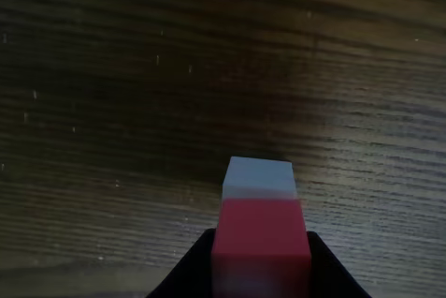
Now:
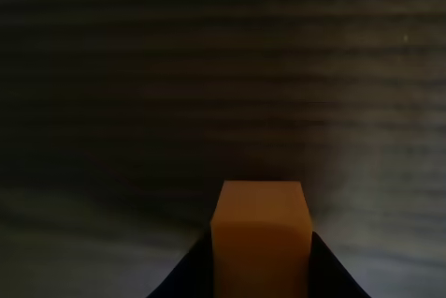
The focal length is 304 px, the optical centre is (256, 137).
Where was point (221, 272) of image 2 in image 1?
moved
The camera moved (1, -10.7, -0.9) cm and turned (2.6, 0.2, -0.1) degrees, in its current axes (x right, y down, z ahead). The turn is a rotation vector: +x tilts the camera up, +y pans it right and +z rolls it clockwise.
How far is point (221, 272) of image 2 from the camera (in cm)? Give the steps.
Match in image 1: it moved, so can't triangulate
Depth ≈ 7.9 cm
